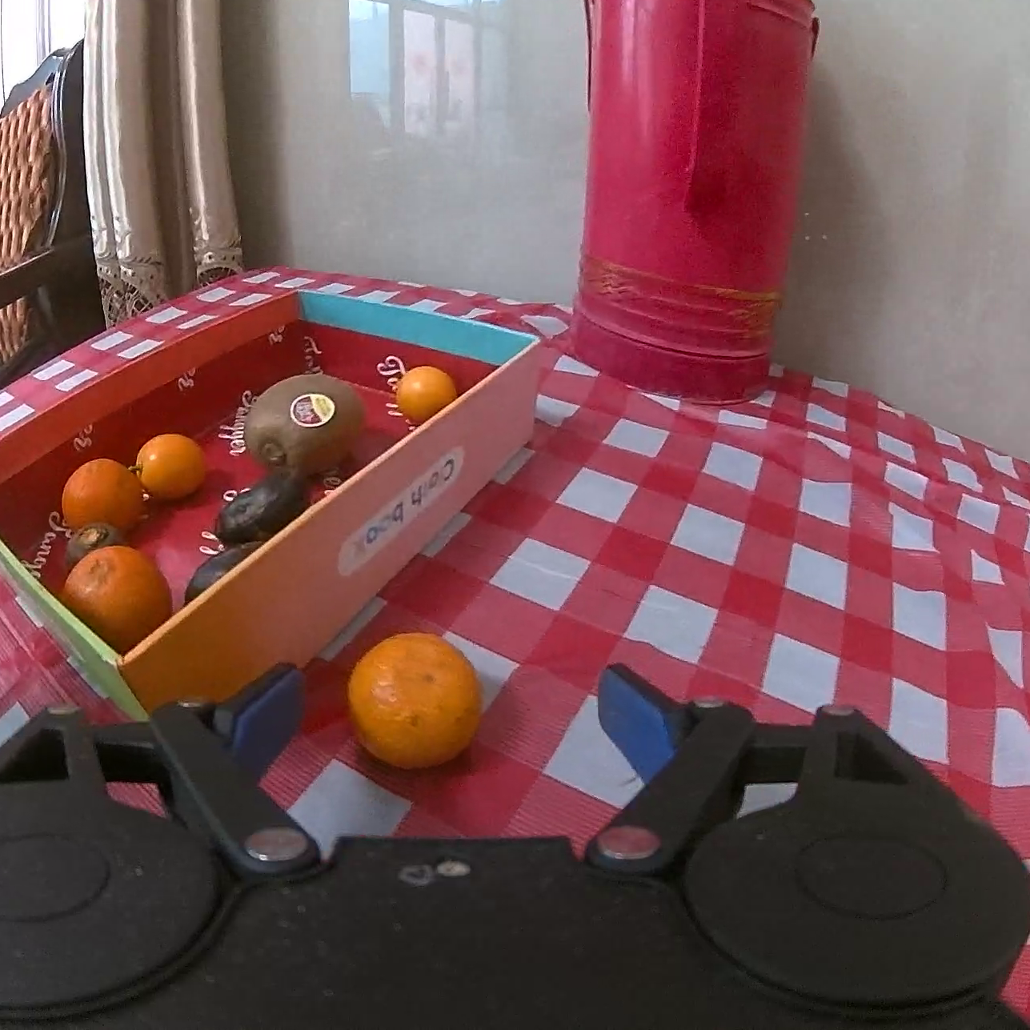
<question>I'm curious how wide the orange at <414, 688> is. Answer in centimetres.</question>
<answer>3.6 cm</answer>
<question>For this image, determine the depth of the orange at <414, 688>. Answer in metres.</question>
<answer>Looks like 0.153 m.</answer>
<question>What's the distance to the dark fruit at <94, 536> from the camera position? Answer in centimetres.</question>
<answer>Estimated at 20.6 cm.</answer>
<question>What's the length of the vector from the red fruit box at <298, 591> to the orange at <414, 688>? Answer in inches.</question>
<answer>Around 2.0 in.</answer>
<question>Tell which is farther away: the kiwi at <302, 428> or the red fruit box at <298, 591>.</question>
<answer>The kiwi sits farther back.</answer>
